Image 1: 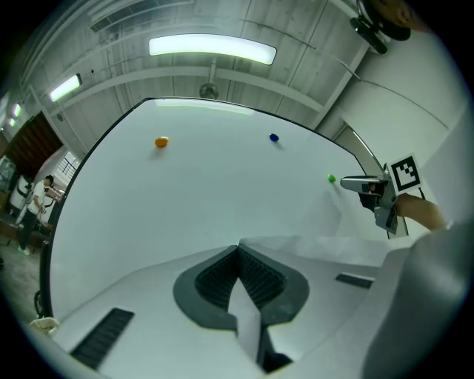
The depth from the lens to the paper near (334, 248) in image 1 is 17.2 cm.
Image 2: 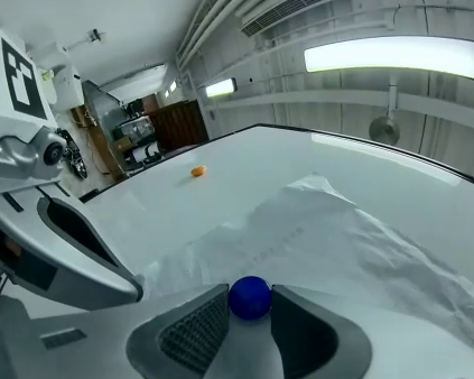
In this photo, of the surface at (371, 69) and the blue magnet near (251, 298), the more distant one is the surface at (371, 69).
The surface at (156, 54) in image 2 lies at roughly 346.1 cm from the camera.
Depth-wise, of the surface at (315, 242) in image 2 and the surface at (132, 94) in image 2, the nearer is the surface at (315, 242) in image 2.
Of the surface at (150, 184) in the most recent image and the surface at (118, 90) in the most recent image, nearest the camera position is the surface at (150, 184) in the most recent image.
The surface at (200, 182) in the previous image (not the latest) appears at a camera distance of 18.6 cm.
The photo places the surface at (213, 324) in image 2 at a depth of 8.0 cm.
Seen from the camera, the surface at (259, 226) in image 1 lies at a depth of 17.0 cm.
